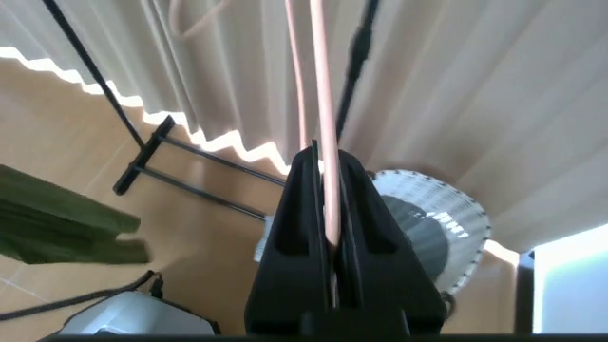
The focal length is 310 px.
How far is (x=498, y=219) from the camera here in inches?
42.34

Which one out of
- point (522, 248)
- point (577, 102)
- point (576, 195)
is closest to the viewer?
point (577, 102)

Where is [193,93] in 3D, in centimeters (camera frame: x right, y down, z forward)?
(-38.1, -28.4, 109.0)

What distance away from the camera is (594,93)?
63.8cm

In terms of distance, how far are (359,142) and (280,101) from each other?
0.302 metres

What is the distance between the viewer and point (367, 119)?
0.947m

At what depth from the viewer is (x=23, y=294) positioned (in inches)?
39.51

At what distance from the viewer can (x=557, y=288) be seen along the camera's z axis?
972 millimetres

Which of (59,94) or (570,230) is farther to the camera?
(59,94)

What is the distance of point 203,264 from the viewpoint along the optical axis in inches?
42.35

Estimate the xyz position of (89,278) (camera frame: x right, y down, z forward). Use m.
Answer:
(-0.713, 0.354, 1.036)

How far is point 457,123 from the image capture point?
0.843m

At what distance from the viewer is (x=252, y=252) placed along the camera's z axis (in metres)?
1.106

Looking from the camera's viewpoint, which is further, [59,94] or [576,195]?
[59,94]

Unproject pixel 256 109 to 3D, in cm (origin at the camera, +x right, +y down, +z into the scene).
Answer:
(-15.7, -22.3, 108.0)

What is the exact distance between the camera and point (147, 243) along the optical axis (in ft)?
3.592

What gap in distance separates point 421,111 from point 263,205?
648mm

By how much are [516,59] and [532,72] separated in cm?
5.1

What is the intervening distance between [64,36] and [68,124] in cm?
39.0

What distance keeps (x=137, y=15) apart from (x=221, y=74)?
0.269 metres

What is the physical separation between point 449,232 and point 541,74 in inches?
17.23

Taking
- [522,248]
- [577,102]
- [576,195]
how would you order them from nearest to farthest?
[577,102], [576,195], [522,248]

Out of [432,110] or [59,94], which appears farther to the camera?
[59,94]
